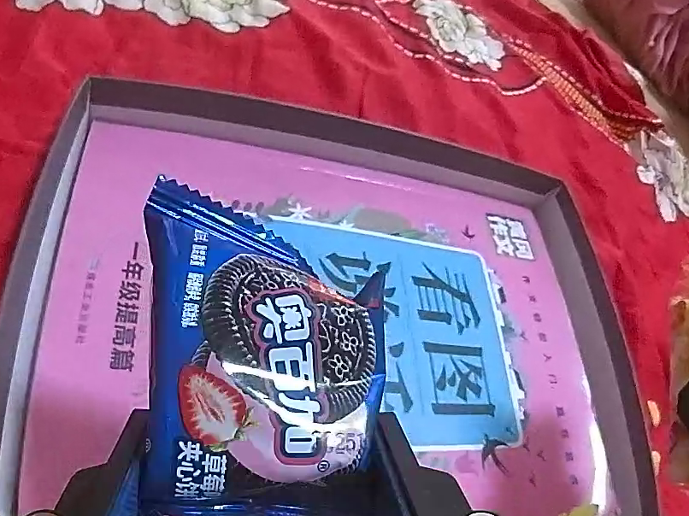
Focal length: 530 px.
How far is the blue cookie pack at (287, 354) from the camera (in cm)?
11.4
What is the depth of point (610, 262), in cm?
31.0
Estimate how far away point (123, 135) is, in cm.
25.7
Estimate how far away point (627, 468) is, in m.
0.223
